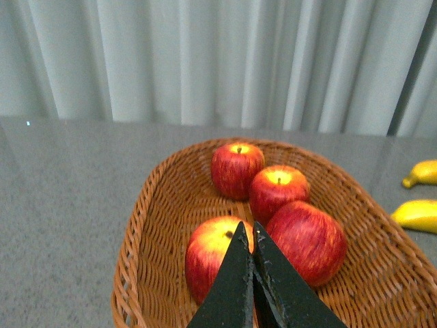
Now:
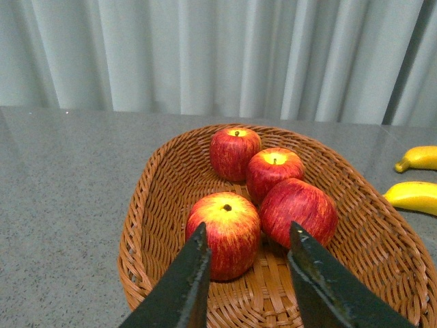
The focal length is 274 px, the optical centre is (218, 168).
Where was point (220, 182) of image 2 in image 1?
[222, 200]
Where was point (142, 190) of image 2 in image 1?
[139, 214]
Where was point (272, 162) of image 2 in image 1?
[276, 182]
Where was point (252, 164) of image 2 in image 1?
[256, 184]
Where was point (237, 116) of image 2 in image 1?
[238, 127]
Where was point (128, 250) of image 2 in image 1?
[123, 284]
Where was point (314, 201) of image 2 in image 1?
[322, 229]
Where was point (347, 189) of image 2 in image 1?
[356, 210]
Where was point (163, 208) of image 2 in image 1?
[162, 231]
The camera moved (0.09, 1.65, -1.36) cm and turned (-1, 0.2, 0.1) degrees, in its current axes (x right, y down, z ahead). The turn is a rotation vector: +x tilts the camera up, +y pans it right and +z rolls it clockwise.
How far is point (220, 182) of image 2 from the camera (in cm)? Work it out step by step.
In image 1: (222, 200)
Lens distortion: small
Corrected for the turn = (222, 200) rotated by (1, -0.2, -0.1) degrees = (221, 195)
Disparity in y = 195 − 182 = 13 px
Pixels from centre = 195 − 168 = 27 px
Depth = (focal length × move down − pixels from centre × move ahead) ÷ disparity = (274 × 1.65 − 27 × (-1.36)) ÷ 13 = (452.1 − (-36.72)) ÷ 13 = 488.82 ÷ 13 = 37.6 cm
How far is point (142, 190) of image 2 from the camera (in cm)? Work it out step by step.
In image 1: (139, 214)
Lens distortion: small
Corrected for the turn = (139, 214) rotated by (1, -0.2, -0.1) degrees = (138, 209)
Disparity in y = 209 − 190 = 19 px
Pixels from centre = 209 − 168 = 41 px
Depth = (focal length × move down − pixels from centre × move ahead) ÷ disparity = (274 × 1.65 − 41 × (-1.36)) ÷ 19 = (452.1 − (-55.76)) ÷ 19 = 507.86 ÷ 19 = 26.7 cm
